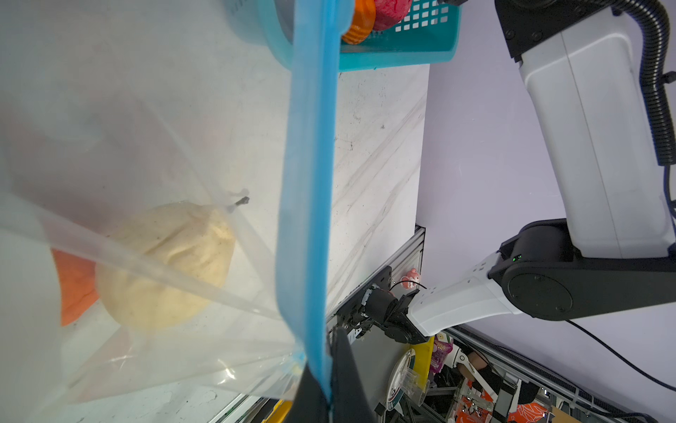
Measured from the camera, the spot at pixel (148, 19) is 18.1 cm away.
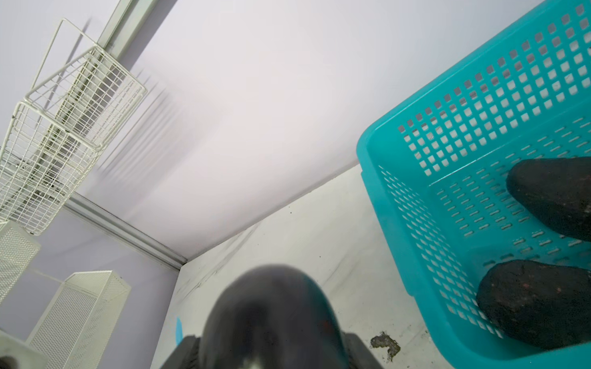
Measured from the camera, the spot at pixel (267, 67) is 40.9 cm away.
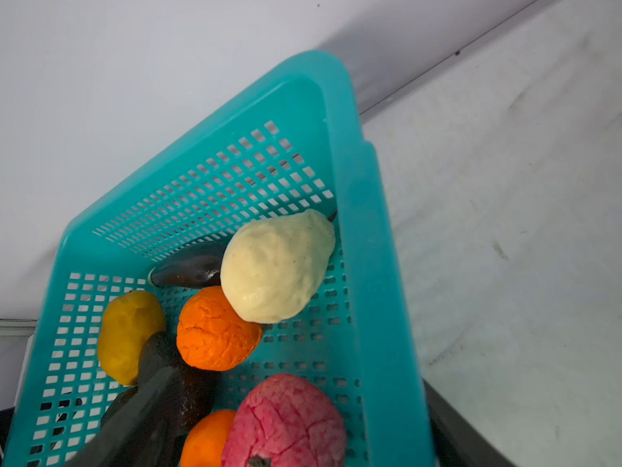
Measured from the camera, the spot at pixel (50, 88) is 17.0 cm away.
